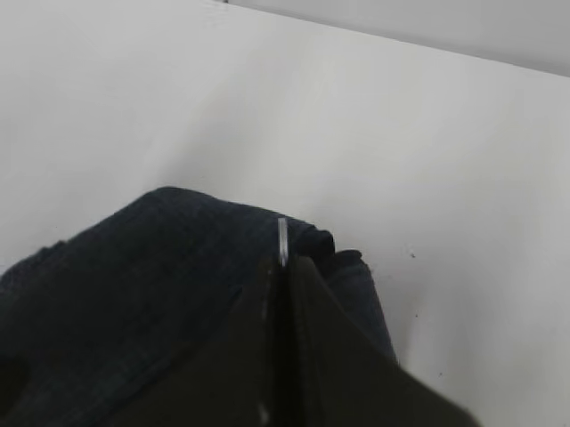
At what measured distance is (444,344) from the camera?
0.264 meters

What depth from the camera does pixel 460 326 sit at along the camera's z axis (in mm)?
267

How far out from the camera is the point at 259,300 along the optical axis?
0.093 m

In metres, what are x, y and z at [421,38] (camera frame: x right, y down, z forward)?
(0.120, -0.142, 0.393)

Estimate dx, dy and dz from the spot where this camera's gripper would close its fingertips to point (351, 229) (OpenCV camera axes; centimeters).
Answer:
(4.7, -0.3, 19.0)

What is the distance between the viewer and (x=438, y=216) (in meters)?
0.304

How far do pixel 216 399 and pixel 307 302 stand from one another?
3.5 cm

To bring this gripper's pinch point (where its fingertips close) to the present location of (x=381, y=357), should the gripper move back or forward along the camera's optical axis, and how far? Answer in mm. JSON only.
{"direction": "back", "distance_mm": 47}

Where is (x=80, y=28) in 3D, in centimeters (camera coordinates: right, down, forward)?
(-22.6, -18.6, 48.3)

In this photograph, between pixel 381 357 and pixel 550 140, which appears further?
pixel 550 140

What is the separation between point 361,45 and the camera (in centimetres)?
39.9

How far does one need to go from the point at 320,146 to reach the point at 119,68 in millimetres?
229

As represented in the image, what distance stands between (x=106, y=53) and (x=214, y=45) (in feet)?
0.380

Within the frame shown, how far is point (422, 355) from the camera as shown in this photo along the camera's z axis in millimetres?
263

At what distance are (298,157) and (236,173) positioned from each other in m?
0.052

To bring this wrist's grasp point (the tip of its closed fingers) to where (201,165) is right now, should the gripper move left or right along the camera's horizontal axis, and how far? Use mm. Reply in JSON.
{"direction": "left", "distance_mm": 70}

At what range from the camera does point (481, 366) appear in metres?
0.254

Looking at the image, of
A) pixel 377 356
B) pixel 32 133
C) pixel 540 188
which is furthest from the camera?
pixel 32 133

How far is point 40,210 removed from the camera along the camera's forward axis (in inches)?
14.35

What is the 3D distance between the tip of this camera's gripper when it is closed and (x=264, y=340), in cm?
4.2

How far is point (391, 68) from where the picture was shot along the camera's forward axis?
379 millimetres

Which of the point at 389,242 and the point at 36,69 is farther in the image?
the point at 36,69

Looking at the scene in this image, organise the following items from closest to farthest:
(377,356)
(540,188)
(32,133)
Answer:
(377,356), (540,188), (32,133)

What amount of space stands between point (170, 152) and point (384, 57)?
0.205m

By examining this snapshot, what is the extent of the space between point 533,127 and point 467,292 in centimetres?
14.0

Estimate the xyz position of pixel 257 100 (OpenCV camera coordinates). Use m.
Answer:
(-0.026, -0.086, 0.388)

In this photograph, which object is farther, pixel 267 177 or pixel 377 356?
pixel 267 177
